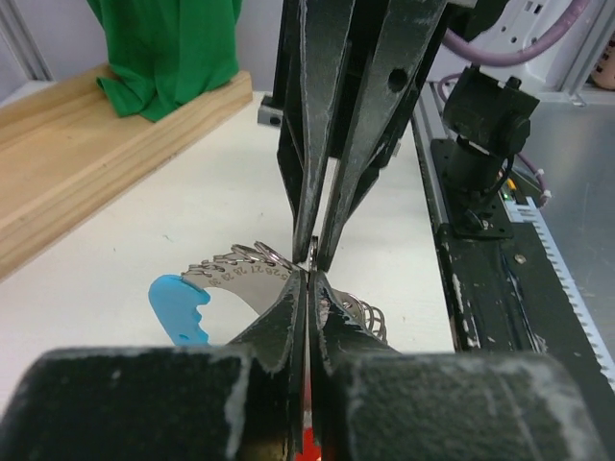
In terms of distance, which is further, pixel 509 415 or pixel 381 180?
pixel 381 180

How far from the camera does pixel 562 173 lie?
0.53 m

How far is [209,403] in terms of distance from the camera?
0.101 feet

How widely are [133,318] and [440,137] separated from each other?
1.585 feet

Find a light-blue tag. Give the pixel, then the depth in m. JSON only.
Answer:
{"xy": [178, 307], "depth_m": 0.217}

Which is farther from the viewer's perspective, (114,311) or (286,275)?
(114,311)

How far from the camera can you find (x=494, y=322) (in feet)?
1.18

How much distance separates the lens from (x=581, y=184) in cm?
51.2

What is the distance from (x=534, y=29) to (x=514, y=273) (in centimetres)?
24.0

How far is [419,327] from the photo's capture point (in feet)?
1.17

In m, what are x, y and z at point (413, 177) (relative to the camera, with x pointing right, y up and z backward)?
(0.137, 0.072, -0.514)

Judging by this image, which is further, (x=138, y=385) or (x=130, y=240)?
(x=130, y=240)

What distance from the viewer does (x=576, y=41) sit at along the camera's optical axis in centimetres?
63.5

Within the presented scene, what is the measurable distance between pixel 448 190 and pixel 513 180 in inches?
4.44

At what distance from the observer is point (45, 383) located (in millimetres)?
32

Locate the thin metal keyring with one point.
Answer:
(314,252)

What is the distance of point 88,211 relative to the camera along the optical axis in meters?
0.44

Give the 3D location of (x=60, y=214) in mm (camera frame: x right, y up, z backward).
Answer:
(-280, 17, -410)

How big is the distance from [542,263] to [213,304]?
351 millimetres
